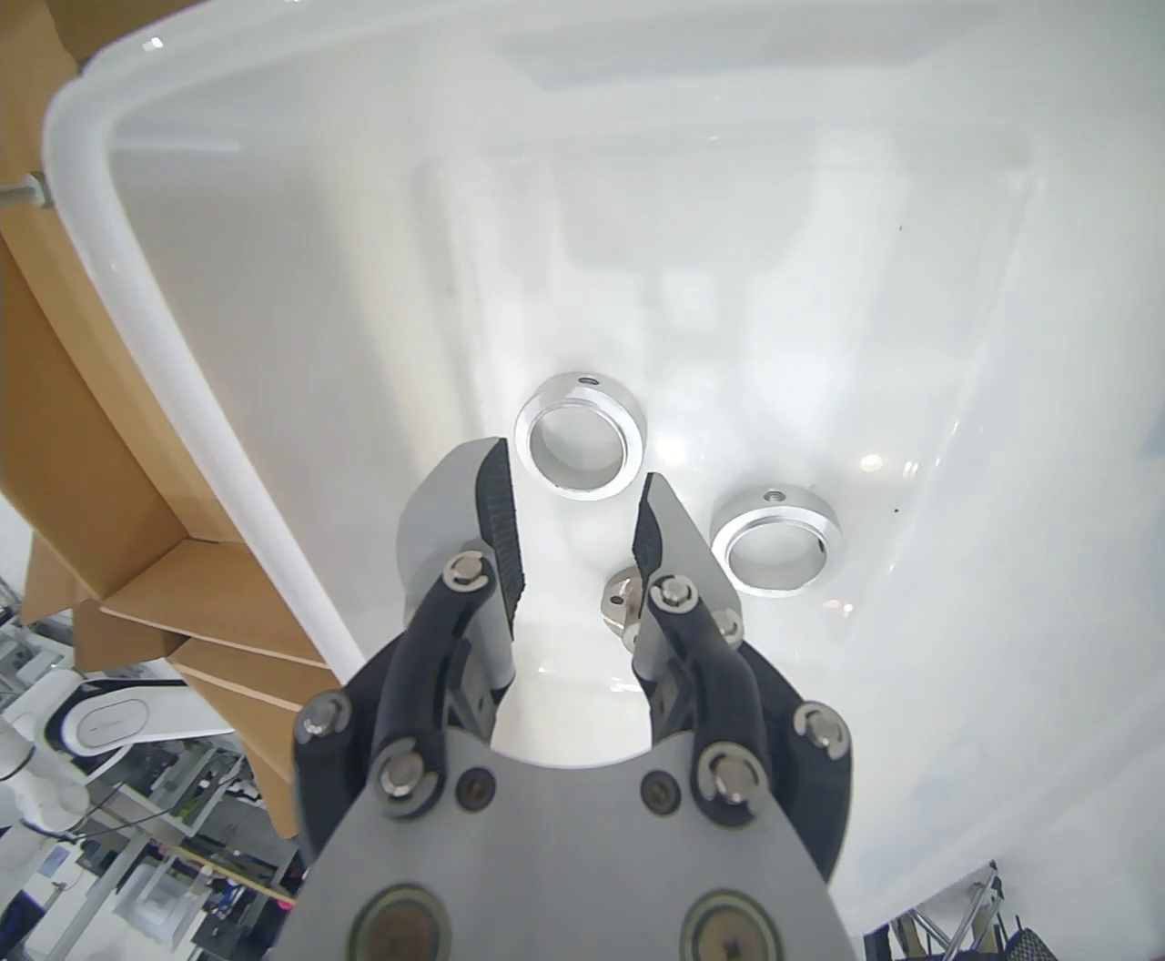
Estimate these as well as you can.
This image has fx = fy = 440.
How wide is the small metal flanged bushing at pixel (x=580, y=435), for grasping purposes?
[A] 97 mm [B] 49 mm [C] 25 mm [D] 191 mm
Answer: B
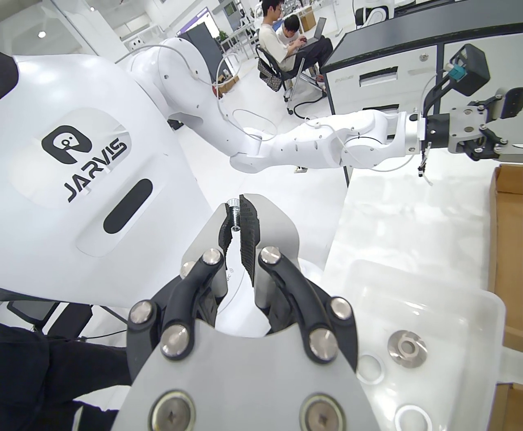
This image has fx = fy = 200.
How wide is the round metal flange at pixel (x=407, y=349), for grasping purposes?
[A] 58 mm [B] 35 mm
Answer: A
